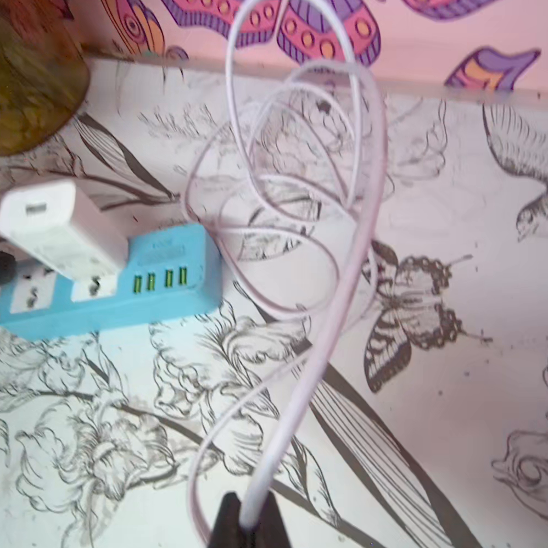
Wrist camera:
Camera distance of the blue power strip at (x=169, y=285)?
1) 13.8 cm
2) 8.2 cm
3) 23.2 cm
3
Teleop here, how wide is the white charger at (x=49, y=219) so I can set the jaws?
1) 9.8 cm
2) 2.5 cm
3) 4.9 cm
3
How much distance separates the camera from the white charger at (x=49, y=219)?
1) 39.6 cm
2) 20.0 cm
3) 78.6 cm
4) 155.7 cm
2
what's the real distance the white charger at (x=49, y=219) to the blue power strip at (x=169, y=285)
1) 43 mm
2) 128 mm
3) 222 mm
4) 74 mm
4
